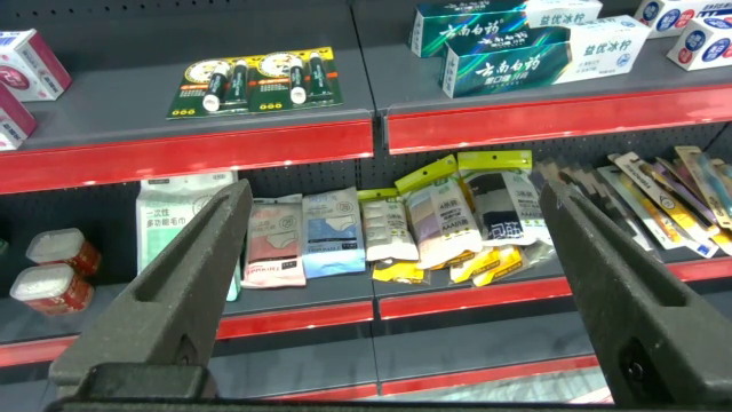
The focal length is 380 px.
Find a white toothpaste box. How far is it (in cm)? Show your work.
Position in the image: (34, 74)
Opposite edges: (35, 31), (35, 100)
Apparent size = 100 − 31 = 69 px
Physical size ≈ 7.0 cm
Distance from the camera = focal length × physical size ÷ apparent size = 380 × 7.0 ÷ 69 = 38.6 cm
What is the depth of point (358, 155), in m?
0.391
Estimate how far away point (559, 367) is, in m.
0.943
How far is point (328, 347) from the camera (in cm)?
100.5
